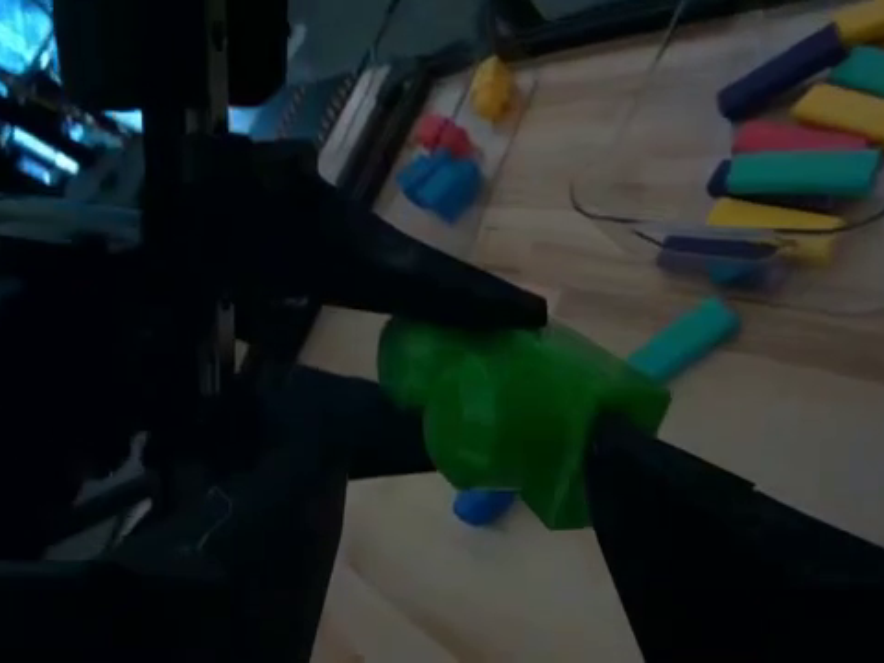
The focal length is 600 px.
Gripper needs to line up with the long dark purple block at column 818, row 52. Right or left? Answer in JSON.
Answer:
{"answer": "right"}
Is the gripper's fingertip position past the red chunky block at column 761, row 137 after moving 100mm forward? Answer in JSON.
Answer:
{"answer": false}
which side of the image does the red chunky block at column 761, row 137 need to move toward to line up with the gripper? Answer in JSON.
Answer:
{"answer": "left"}
